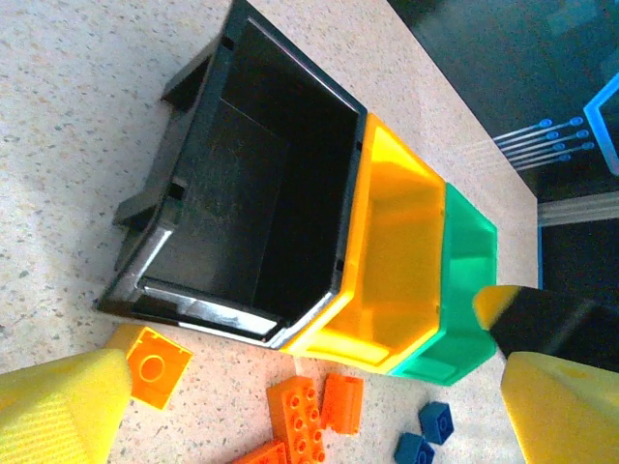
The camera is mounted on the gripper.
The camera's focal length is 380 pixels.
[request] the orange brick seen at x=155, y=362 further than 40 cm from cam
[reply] No
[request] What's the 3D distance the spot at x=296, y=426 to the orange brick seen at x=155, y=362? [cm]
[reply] 13 cm
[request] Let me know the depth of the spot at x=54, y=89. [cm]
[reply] 21 cm
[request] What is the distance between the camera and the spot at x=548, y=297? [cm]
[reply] 22 cm
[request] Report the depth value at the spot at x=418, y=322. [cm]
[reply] 32 cm
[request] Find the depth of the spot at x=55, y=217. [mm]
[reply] 202 mm
